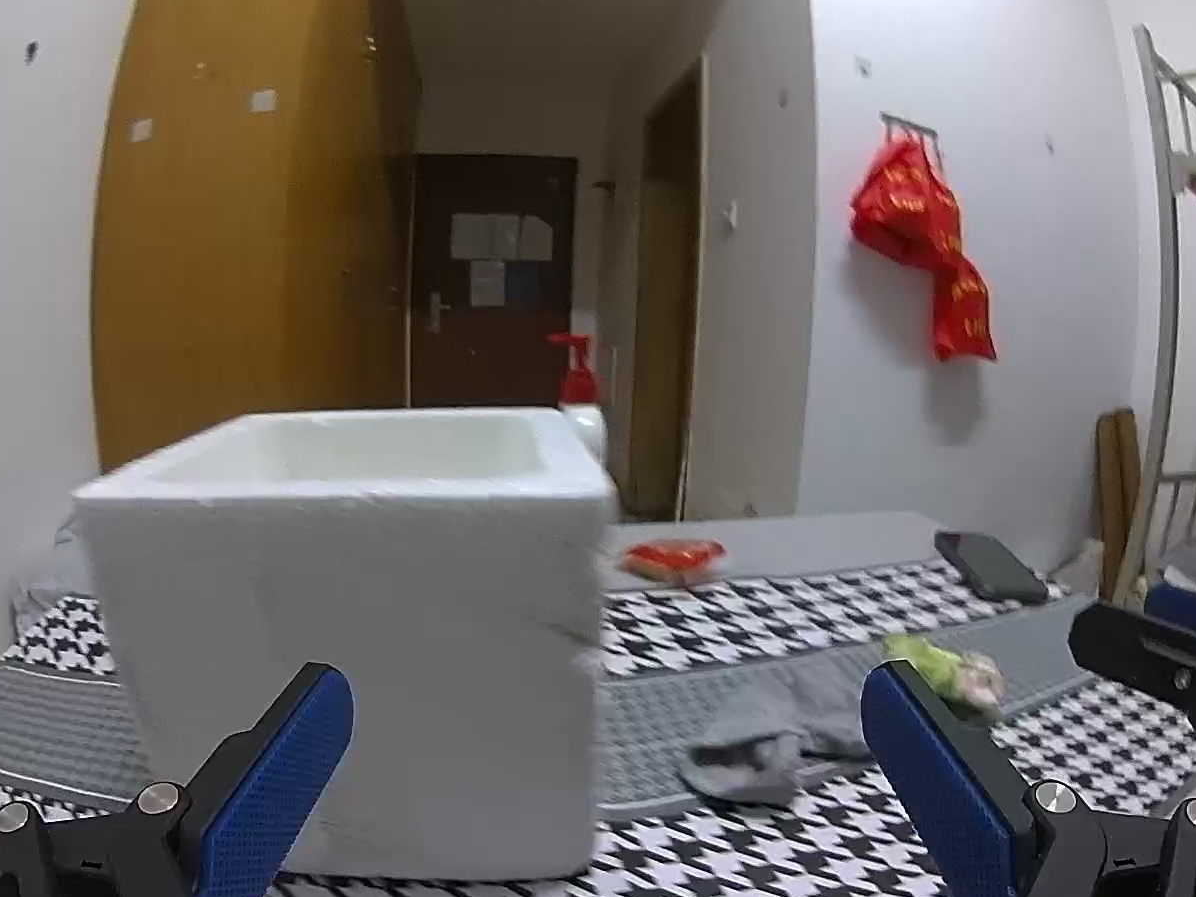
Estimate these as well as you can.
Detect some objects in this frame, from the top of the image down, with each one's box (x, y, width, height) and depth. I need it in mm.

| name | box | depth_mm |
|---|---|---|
| brown door | [625, 63, 77, 457] | 2784 |
| red plastic bag | [851, 132, 146, 229] | 1261 |
| brown door | [411, 155, 166, 252] | 3693 |
| white red pump bottle | [548, 333, 58, 134] | 459 |
| white foam box | [75, 409, 540, 471] | 169 |
| black smartphone | [935, 531, 114, 73] | 511 |
| red snack packet | [621, 539, 105, 47] | 504 |
| green plush toy | [882, 635, 122, 84] | 304 |
| gray cloth | [680, 666, 189, 139] | 280 |

